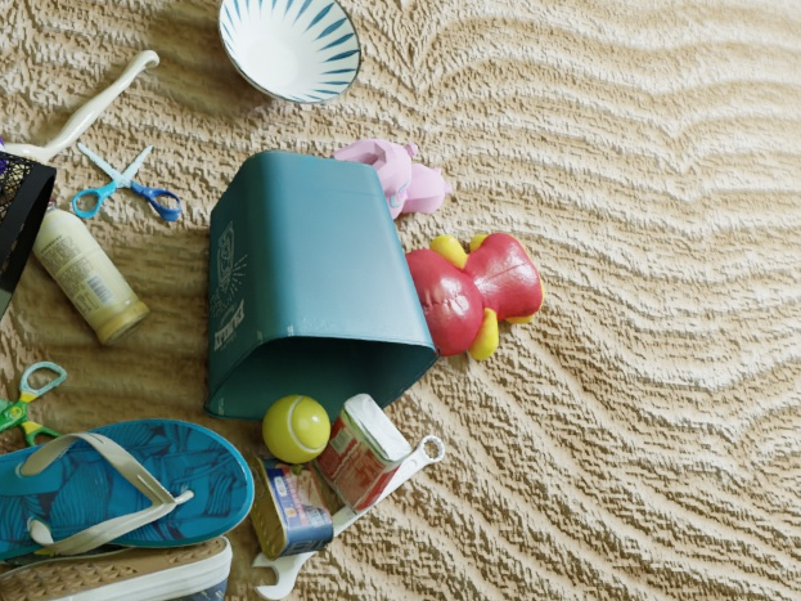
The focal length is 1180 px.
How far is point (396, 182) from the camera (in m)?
1.290
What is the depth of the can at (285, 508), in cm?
114.0
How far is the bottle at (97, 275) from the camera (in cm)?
115.0
